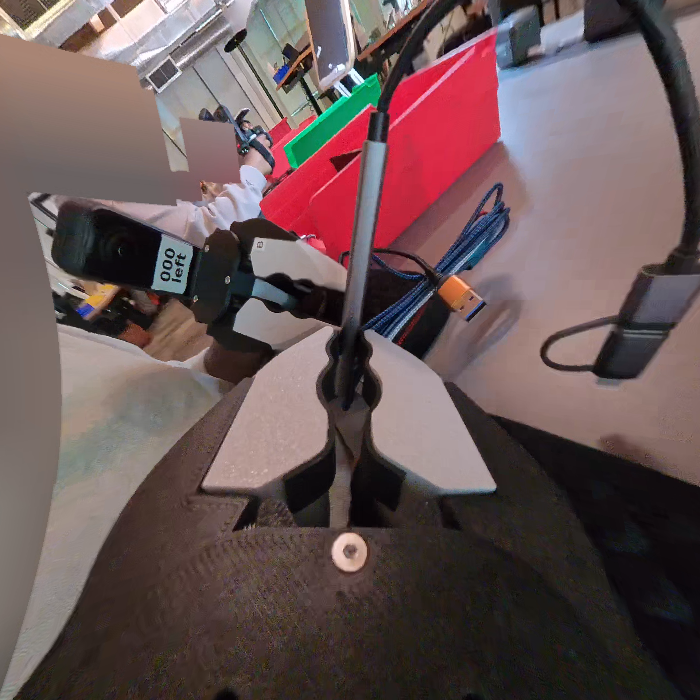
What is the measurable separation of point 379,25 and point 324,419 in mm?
6177

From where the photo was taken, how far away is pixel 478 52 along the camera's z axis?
1.072ft

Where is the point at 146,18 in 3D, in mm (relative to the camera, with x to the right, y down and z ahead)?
(-3083, -5006, 4438)

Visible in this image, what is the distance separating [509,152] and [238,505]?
0.445 meters

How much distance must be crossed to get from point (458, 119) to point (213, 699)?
1.471 ft

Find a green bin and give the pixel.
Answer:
(333, 125)

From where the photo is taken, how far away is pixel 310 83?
4.253 meters

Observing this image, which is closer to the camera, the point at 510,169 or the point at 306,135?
the point at 510,169

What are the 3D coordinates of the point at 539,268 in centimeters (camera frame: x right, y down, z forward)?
(14.0, -6.0, 21.7)

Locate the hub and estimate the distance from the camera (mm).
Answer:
[365, 212], 101 mm

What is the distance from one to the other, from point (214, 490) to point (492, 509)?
59mm

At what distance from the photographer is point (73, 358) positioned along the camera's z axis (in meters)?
0.215

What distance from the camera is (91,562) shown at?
12.4 cm

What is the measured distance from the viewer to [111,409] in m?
0.182

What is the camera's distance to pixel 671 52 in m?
0.064

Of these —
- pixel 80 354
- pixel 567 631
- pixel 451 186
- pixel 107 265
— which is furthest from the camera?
pixel 451 186

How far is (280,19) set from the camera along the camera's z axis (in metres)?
4.847

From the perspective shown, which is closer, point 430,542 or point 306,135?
point 430,542

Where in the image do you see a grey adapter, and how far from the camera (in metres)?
[644, 322], 0.095 metres

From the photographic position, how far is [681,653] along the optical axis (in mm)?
83
